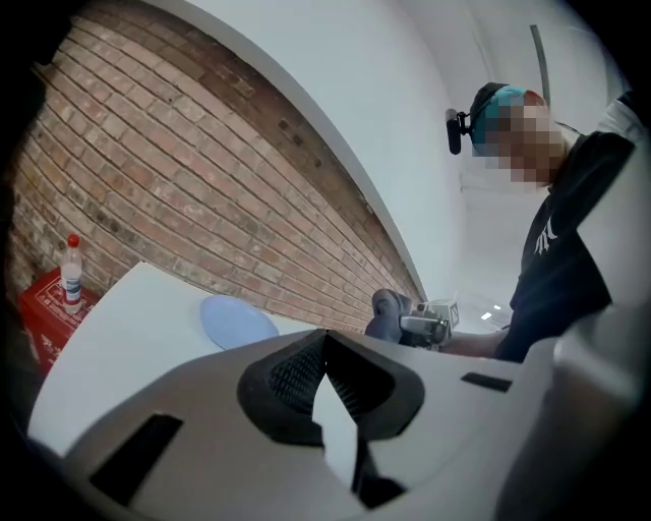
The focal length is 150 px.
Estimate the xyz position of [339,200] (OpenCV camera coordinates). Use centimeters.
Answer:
(6.3, -26.4, 67.7)

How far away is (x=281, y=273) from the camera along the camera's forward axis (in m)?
0.613

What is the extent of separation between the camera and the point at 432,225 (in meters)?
1.131

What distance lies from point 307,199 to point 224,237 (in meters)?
0.339

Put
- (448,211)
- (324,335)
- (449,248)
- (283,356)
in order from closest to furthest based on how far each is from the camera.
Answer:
1. (283,356)
2. (324,335)
3. (448,211)
4. (449,248)

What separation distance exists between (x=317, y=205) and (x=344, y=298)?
0.582 meters

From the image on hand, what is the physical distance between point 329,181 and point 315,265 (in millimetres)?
377

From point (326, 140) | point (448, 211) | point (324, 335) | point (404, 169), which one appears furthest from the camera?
point (448, 211)

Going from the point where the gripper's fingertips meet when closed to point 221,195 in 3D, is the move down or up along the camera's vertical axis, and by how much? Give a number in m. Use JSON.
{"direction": "up", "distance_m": 0.249}

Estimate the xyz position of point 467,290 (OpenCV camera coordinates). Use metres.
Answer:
(3.355, 0.767, 2.823)

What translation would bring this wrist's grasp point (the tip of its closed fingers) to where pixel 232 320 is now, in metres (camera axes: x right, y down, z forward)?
(-0.298, 0.140, 0.306)

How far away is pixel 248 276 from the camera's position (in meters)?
0.533

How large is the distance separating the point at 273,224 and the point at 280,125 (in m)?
0.362

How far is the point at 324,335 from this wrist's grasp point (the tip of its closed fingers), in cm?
1.1

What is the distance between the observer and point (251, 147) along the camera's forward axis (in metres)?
0.407

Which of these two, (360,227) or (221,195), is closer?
(221,195)

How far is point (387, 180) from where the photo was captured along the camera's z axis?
62.2cm

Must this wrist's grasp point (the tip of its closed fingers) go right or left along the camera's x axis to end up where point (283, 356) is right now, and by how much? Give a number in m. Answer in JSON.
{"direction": "left", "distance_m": 0.030}

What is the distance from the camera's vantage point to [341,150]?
1.642ft

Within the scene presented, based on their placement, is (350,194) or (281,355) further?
(350,194)

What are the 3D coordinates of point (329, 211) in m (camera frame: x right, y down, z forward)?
(0.015, -0.210, 0.663)

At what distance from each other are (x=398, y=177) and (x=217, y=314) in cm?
92.6

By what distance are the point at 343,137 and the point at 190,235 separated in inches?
23.08

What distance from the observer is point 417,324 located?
0.256 metres

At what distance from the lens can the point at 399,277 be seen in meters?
1.330

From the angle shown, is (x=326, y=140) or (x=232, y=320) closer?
(x=232, y=320)

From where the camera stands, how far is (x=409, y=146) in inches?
25.79
